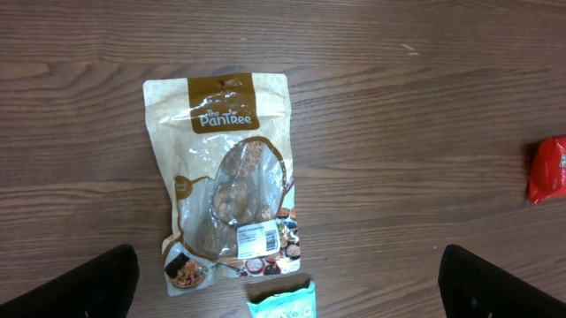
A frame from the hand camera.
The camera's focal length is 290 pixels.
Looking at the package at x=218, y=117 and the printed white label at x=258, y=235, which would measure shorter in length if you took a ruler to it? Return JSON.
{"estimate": "printed white label"}
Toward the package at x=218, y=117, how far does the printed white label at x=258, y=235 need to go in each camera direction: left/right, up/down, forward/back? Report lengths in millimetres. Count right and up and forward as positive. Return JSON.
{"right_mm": -39, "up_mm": 126, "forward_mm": -19}
